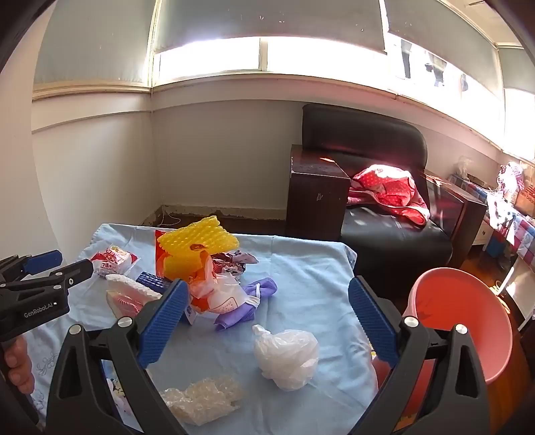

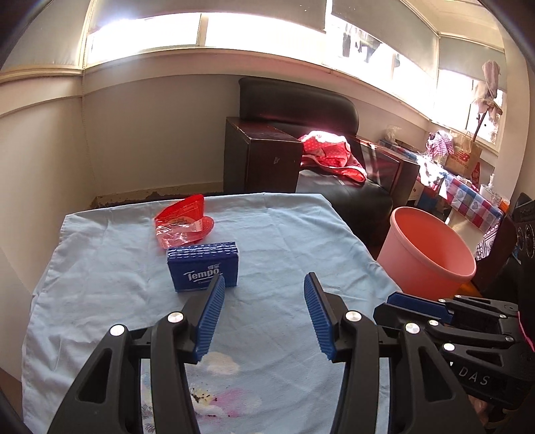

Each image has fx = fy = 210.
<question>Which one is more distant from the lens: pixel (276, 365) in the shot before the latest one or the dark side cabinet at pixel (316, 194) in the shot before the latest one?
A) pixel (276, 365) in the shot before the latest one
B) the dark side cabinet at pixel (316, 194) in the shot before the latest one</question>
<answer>B</answer>
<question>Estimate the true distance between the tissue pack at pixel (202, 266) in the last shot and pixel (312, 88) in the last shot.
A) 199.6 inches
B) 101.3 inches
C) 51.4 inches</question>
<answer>C</answer>
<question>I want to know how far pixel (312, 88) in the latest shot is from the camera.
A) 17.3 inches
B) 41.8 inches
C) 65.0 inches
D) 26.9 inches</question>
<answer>B</answer>
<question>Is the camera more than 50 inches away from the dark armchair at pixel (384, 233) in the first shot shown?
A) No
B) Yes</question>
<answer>A</answer>
